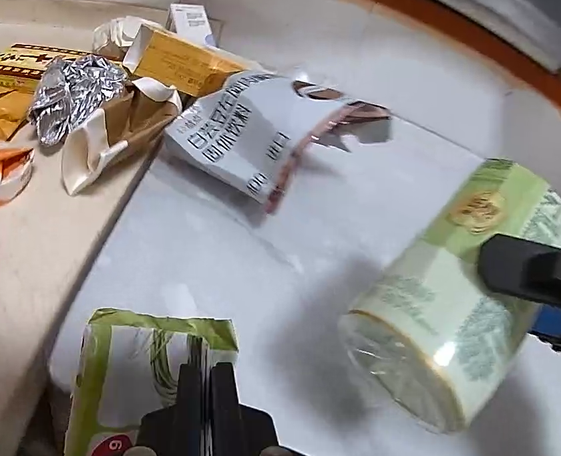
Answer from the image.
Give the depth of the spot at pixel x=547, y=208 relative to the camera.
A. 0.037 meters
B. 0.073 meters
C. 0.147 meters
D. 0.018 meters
C.
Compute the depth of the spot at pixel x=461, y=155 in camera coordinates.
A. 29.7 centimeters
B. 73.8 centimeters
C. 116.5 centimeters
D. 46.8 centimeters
D.
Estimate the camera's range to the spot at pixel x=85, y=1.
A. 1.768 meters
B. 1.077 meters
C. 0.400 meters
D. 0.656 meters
C.
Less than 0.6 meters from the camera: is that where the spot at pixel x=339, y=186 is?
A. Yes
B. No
A.
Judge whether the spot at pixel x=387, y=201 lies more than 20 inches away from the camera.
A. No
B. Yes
A.
